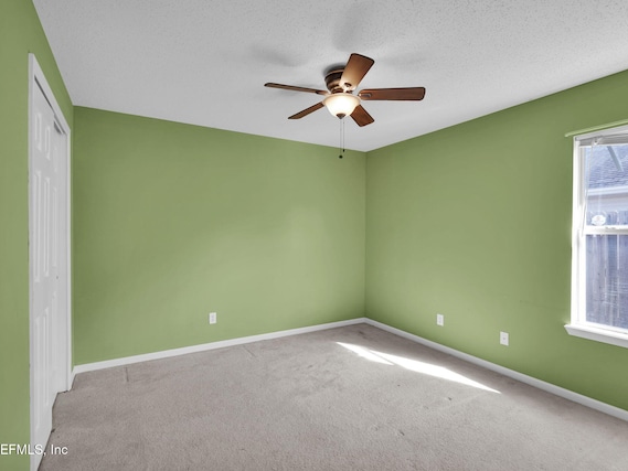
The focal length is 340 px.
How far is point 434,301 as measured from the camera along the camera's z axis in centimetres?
381

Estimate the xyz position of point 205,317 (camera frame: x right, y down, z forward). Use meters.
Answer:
(-1.16, 0.87, 3.58)

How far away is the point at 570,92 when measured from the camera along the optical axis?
271 centimetres

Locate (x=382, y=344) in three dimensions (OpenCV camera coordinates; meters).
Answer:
(0.76, 1.23, 3.88)

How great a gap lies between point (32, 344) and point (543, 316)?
137 inches

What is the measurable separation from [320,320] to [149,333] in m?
2.05

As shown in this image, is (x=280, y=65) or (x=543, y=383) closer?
(x=280, y=65)

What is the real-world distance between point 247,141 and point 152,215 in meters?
1.32

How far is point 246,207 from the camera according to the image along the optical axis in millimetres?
3819

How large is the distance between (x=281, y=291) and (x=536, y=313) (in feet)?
8.32

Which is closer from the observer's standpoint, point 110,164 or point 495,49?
point 495,49

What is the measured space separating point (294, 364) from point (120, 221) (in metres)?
2.14

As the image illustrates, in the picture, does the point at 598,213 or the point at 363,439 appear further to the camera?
the point at 598,213

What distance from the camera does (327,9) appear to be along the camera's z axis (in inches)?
68.4

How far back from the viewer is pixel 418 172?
3974mm

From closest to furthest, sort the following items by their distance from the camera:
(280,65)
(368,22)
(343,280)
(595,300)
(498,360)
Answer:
1. (368,22)
2. (280,65)
3. (595,300)
4. (498,360)
5. (343,280)

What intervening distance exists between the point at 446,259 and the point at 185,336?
2851 millimetres

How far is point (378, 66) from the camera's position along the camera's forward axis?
91.4 inches

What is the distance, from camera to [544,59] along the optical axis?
2.25 metres

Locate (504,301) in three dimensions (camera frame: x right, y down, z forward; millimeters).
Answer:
(1724, 600, 3171)

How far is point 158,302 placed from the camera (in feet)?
10.9

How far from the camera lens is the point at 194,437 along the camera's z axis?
2120 millimetres

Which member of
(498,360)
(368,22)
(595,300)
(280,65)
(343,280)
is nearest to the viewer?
(368,22)
